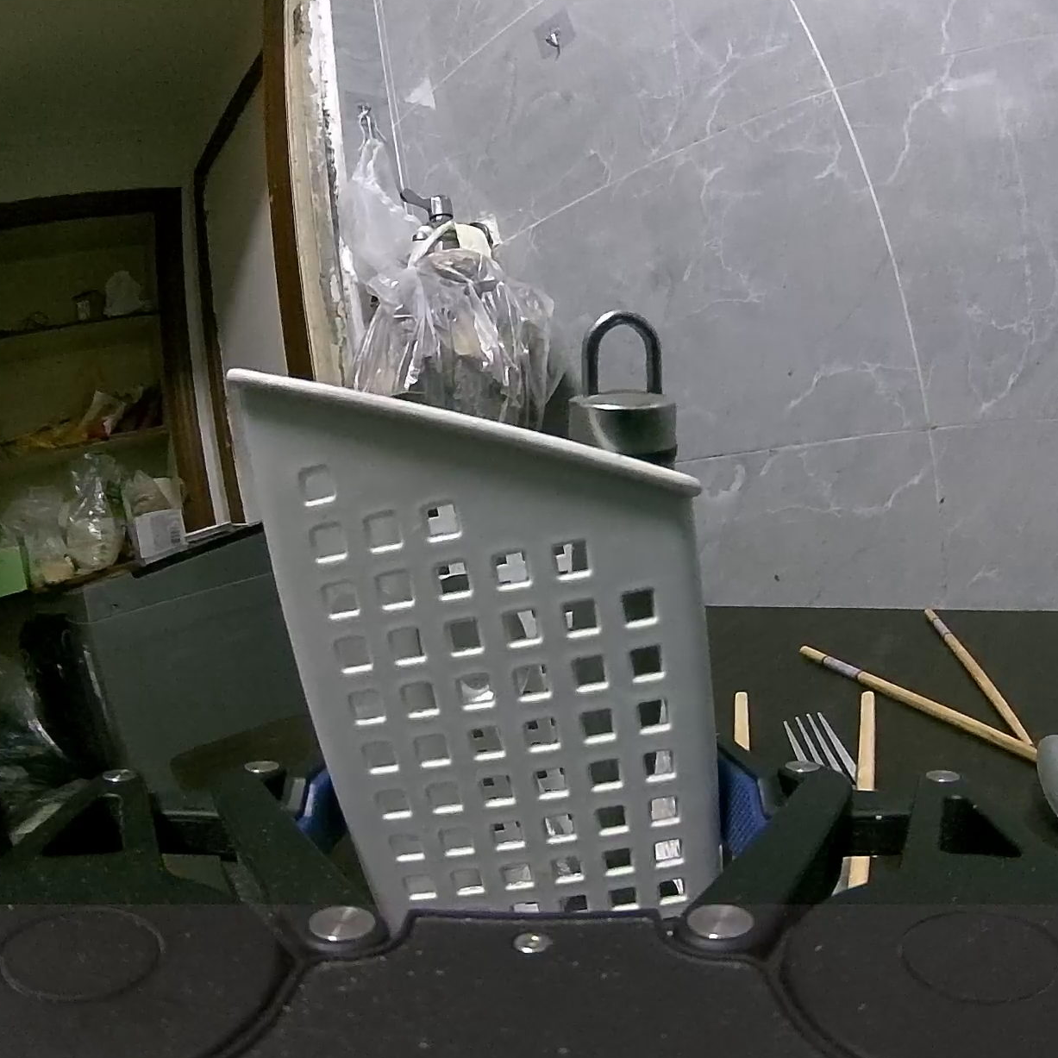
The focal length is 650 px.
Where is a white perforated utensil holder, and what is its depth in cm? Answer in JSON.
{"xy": [493, 596], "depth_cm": 10.4}
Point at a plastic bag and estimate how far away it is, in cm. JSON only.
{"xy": [455, 334], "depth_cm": 54.0}
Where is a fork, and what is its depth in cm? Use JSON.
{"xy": [815, 743], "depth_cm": 27.8}
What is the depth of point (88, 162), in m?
1.33
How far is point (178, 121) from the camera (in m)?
1.43
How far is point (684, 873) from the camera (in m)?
0.11
